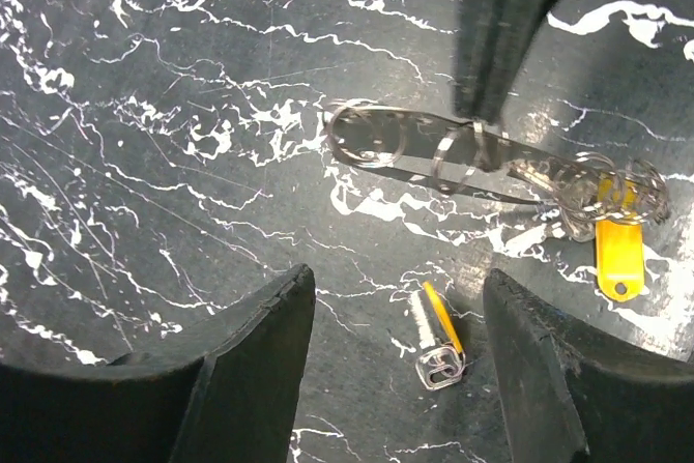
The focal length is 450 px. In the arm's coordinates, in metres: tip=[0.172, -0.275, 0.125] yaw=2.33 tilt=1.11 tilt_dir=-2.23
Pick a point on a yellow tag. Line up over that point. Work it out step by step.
Yellow tag: at (438, 305)
Where the gripper would land: (457, 292)
Error right in the image ≈ -0.010 m
Error up in the image ≈ -0.007 m
Image right, in the arm's axes = (cos(yaw), sin(yaw)) = (cos(2.33), sin(2.33)) = (-0.688, 0.725)
Image up, in the arm's axes = (-sin(yaw), cos(yaw)) = (-0.725, -0.688)
Move = error right × image right + error up × image up = -0.010 × (-0.688, 0.725) + (-0.007) × (-0.725, -0.688) = (0.012, -0.002) m
Goal = tip + move = (0.172, -0.275) + (0.012, -0.002) = (0.184, -0.277) m
Distance to move = √(0.012² + (-0.002)²) = 0.012 m
Lined up before the move (within 0.02 m)? 0.012 < 0.02, so yes
